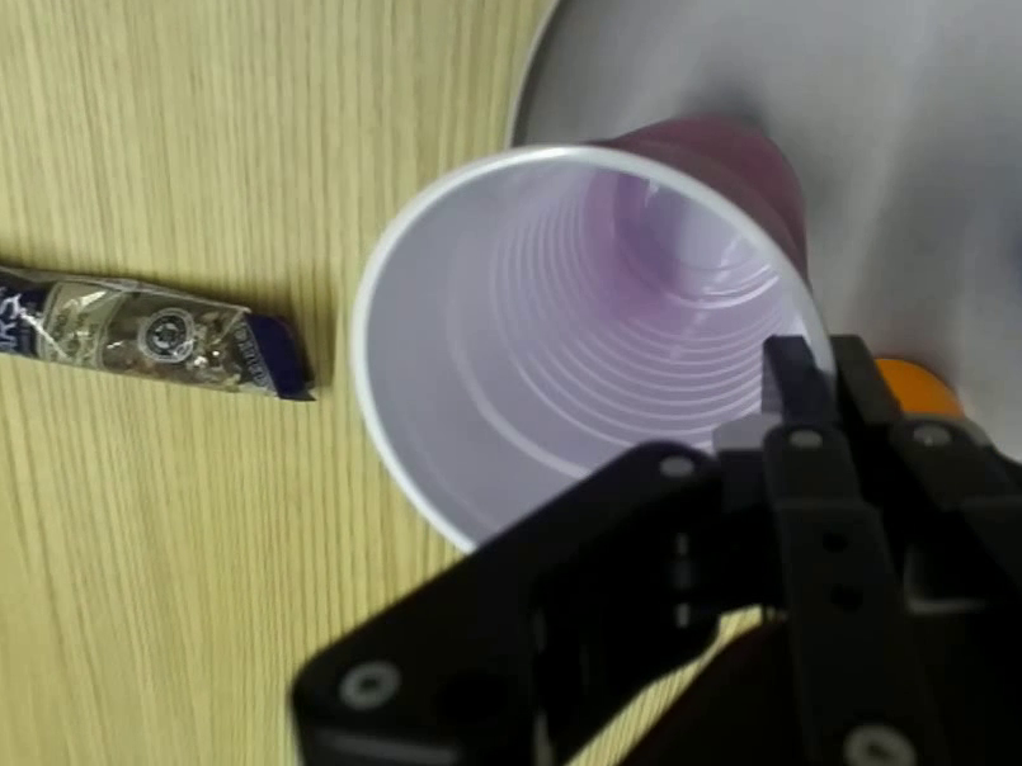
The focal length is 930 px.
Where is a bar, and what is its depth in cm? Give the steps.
Position in the image: (88, 325)
Opposite edges: (69, 364), (83, 275)
Size in pixels = √((83 - 69)² + (364 - 275)²) = 90 px
Real size ≈ 3.2 cm
Distance from the camera = focal length · real size / size in pixels = 930 · 3.2 / 90 = 33.1 cm
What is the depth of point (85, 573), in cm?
40.6
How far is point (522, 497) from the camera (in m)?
0.199
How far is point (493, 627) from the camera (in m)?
0.093
